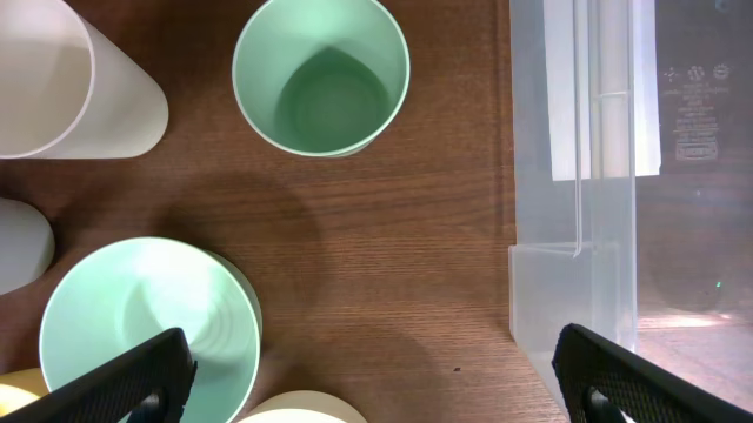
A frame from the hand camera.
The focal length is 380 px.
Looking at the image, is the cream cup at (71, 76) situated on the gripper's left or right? left
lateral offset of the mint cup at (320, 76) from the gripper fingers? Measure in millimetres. 36 left
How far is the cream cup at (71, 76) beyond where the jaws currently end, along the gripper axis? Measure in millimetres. 172
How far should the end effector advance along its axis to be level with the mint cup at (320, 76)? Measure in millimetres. 187
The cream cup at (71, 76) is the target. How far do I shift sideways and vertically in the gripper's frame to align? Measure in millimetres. 186 left; 45 up
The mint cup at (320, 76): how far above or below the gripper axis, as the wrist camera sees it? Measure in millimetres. 43 up
